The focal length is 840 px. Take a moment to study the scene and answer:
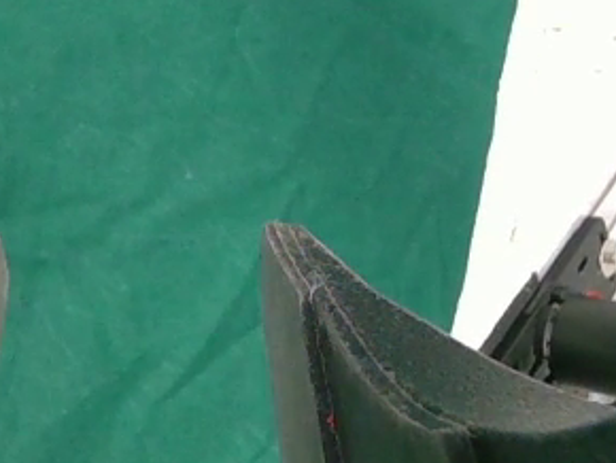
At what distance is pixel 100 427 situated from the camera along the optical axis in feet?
1.096

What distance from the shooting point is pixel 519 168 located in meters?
0.574

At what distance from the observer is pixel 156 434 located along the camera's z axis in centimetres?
35.7

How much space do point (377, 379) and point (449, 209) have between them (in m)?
0.431

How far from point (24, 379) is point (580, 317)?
15.83 inches

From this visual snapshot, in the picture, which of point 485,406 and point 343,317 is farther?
point 343,317

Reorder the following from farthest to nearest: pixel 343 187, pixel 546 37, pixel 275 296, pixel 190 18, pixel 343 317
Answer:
1. pixel 546 37
2. pixel 343 187
3. pixel 190 18
4. pixel 275 296
5. pixel 343 317

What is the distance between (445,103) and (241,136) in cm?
16.3

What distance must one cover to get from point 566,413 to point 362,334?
0.092ft

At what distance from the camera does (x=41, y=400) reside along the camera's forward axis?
1.019ft

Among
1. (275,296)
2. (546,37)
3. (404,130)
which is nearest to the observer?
(275,296)

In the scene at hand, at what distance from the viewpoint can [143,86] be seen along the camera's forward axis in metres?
0.328

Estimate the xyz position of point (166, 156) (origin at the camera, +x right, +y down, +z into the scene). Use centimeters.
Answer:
(-5.9, -3.1, 34.2)

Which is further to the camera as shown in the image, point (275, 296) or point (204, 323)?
point (204, 323)

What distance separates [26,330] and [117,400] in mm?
56

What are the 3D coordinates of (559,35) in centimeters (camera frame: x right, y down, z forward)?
(17.2, -13.7, 59.9)

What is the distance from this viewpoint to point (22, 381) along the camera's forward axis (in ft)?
0.993

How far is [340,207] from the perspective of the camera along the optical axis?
1.418 feet

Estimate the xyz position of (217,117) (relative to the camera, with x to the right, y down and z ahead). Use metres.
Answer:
(-0.040, -0.050, 0.361)

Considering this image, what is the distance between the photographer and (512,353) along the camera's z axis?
0.579 meters

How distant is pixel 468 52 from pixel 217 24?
0.200 meters

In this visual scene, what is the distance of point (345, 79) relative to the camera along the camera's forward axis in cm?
42.3

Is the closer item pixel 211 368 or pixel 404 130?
pixel 211 368
